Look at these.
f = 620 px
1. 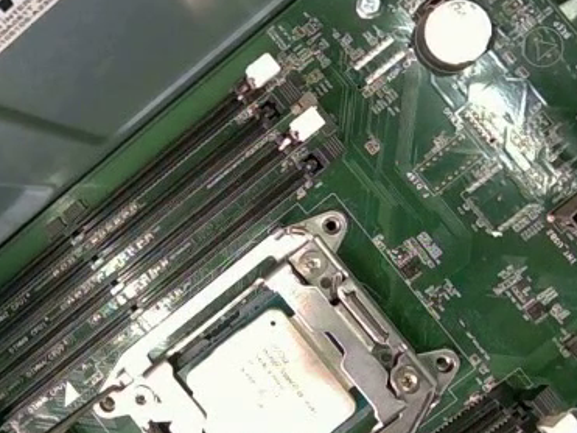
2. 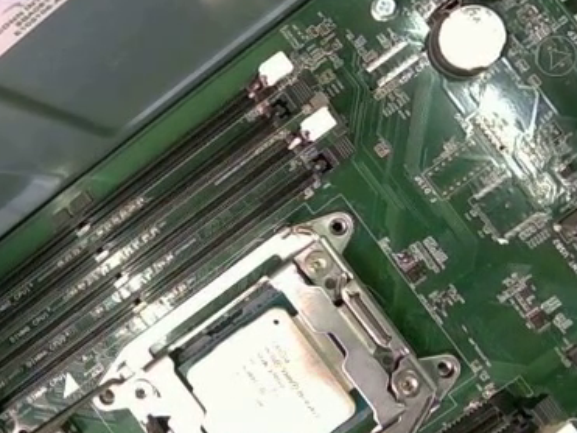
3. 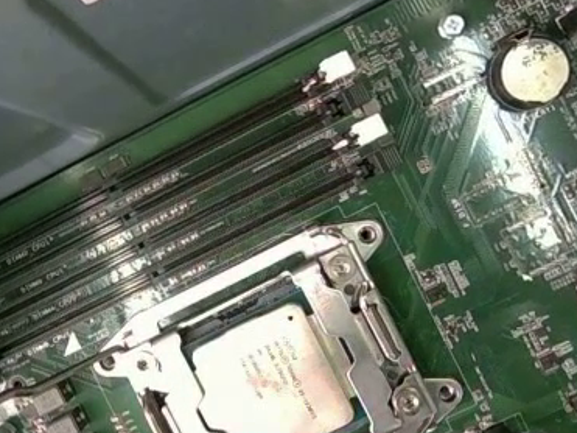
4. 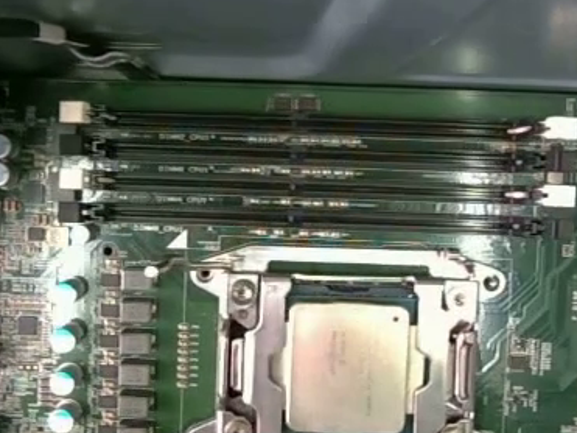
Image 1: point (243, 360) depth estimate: 7.6 inches.
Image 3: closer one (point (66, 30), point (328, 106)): Point (66, 30).
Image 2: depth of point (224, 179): 7.7 inches.
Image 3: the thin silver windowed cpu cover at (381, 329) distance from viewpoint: 7.6 inches.
